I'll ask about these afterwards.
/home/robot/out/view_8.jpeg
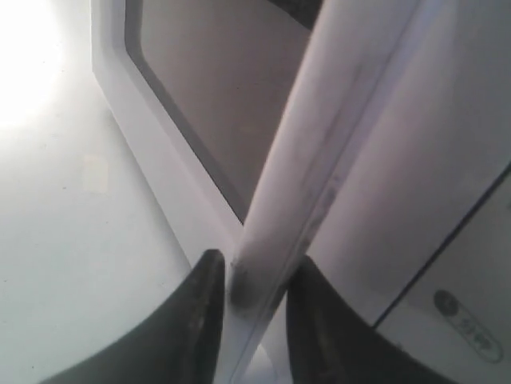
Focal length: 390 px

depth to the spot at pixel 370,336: 7.6 cm
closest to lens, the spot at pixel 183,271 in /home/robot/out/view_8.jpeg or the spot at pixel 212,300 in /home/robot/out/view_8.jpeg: The spot at pixel 212,300 in /home/robot/out/view_8.jpeg
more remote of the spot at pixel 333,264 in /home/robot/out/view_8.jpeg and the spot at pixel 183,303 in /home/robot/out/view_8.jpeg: The spot at pixel 333,264 in /home/robot/out/view_8.jpeg
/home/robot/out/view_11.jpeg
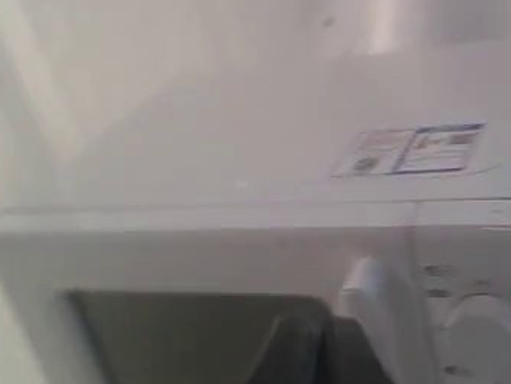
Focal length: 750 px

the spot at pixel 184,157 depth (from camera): 62.4 cm
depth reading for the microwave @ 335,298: 45.8 cm
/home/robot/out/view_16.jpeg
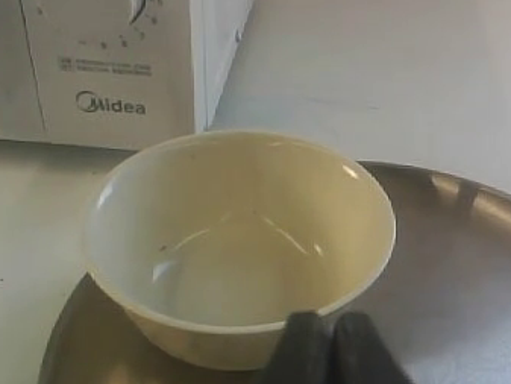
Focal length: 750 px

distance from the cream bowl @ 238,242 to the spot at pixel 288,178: 3.7 cm
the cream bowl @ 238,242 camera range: 34.4 cm
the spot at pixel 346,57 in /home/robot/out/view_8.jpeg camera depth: 7.5 cm
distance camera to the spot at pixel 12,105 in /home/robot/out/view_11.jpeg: 113.9 cm
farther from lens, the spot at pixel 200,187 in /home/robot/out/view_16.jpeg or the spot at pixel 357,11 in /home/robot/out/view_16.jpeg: The spot at pixel 357,11 in /home/robot/out/view_16.jpeg
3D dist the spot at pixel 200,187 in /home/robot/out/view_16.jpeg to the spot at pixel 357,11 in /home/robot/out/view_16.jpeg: 31.1 cm
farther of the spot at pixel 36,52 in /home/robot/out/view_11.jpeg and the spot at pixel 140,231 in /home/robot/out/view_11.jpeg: The spot at pixel 36,52 in /home/robot/out/view_11.jpeg
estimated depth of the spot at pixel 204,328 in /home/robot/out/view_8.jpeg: 7.4 cm
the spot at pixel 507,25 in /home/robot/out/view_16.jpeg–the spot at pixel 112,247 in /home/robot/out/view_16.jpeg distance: 41.1 cm
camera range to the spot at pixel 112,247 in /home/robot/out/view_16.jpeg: 30.3 cm
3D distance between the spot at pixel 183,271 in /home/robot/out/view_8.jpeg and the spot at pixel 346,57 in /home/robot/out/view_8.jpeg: 17.4 cm
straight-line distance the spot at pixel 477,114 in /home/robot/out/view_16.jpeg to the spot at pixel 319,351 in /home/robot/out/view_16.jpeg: 39.3 cm
